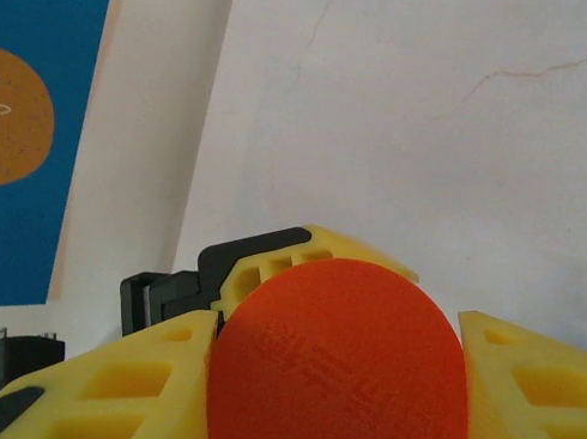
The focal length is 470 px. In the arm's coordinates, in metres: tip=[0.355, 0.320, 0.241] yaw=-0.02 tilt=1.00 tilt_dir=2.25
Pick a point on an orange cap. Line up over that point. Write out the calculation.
Orange cap: at (338, 360)
Where the gripper would land: (341, 337)
Error right in the image ≈ 0.008 m
Error up in the image ≈ -0.002 m
Image right, in the arm's axes = (cos(yaw), sin(yaw)) = (cos(-0.02), sin(-0.02)) = (1.000, -0.020)
Image up, in the arm's axes = (-sin(yaw), cos(yaw)) = (0.020, 1.000)
Move = error right × image right + error up × image up = 0.008 × (1.000, -0.020) + (-0.002) × (0.020, 1.000) = (0.008, -0.002) m
Target = tip + move = (0.355, 0.320) + (0.008, -0.002) = (0.363, 0.318) m
Length of the move = √(0.008² + (-0.002)²) = 0.008 m
Lined up to begin with (within 0.02 m)? 0.008 < 0.02, so yes
